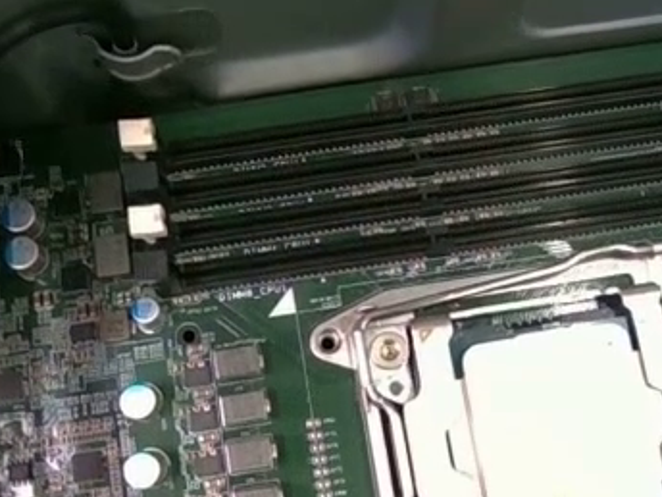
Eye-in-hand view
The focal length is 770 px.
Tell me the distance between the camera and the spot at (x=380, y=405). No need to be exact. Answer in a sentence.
That's 17 centimeters.
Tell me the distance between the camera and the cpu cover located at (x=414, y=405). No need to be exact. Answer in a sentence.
That's 17 centimeters.
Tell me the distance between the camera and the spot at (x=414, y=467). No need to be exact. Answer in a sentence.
That's 17 centimeters.
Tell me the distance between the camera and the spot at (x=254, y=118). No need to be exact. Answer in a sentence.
That's 19 centimeters.
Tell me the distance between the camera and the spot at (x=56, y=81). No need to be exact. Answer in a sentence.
That's 17 centimeters.
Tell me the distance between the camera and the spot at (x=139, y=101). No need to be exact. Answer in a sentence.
That's 19 centimeters.
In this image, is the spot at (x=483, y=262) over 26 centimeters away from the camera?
nope
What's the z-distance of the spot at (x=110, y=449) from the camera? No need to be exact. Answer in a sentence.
The depth is 17 centimeters.
